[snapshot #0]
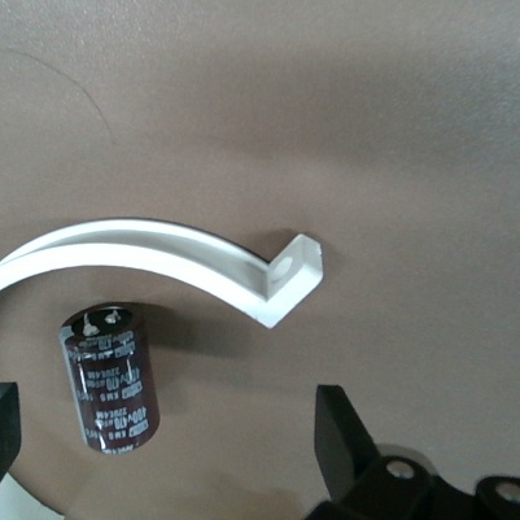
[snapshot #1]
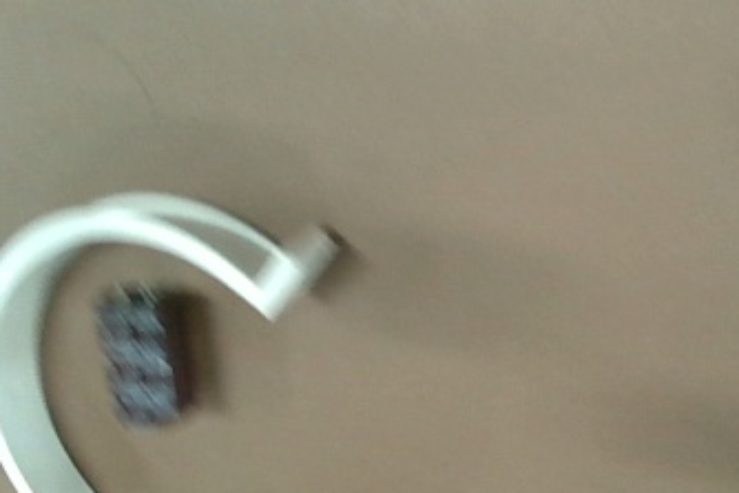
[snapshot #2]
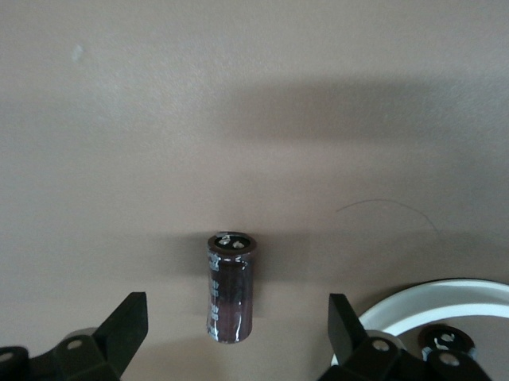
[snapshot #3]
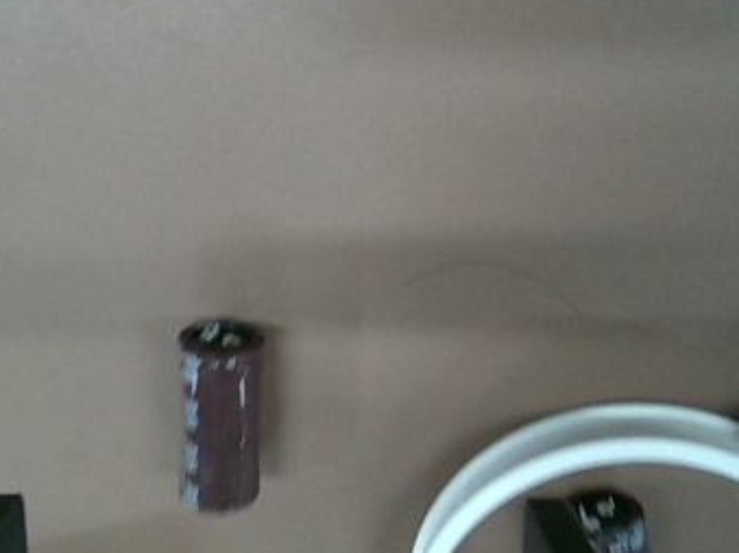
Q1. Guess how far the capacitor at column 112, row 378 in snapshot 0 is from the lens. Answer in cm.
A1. 17.0

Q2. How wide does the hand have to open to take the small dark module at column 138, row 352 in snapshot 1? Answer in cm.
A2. 2.9

